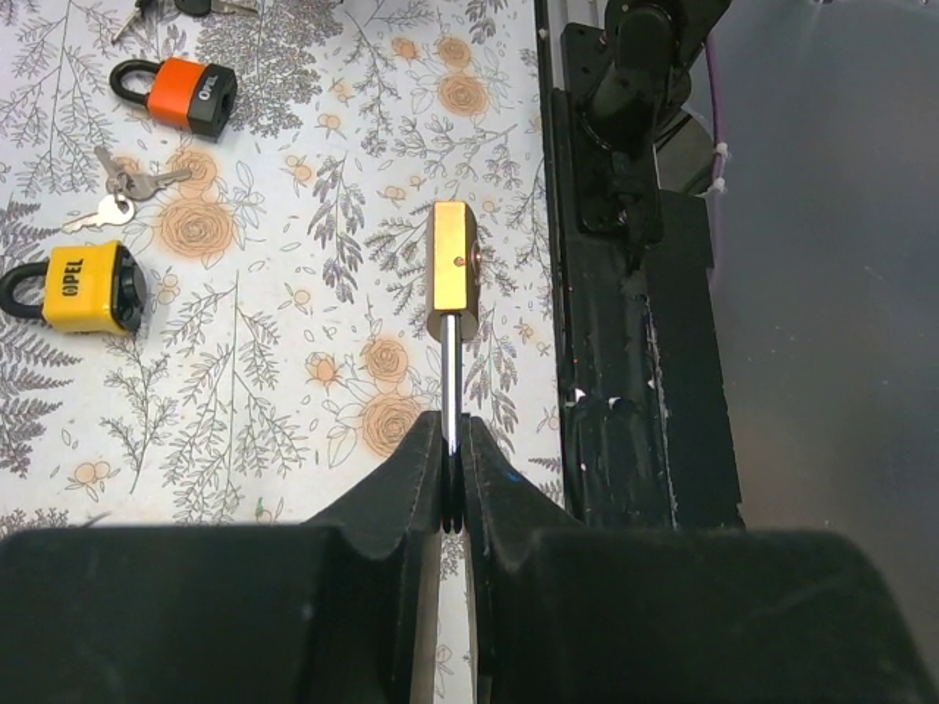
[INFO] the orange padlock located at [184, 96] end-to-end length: 3 in
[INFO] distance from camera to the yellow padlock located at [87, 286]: 12 in
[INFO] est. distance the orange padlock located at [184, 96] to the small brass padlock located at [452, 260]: 12 in
